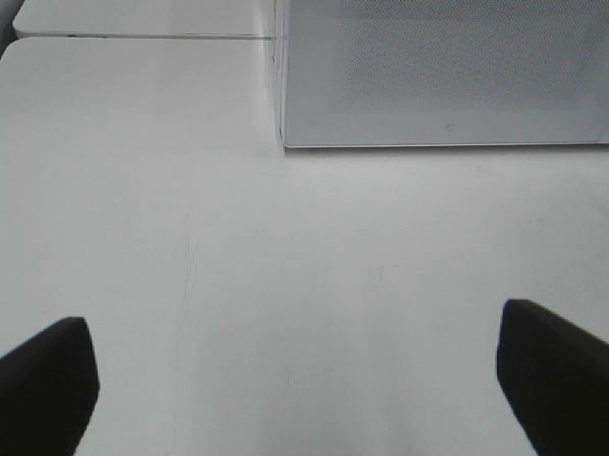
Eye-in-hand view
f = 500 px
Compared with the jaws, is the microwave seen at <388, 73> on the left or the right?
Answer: Right.
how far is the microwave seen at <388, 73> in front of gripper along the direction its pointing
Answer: 38.1cm.
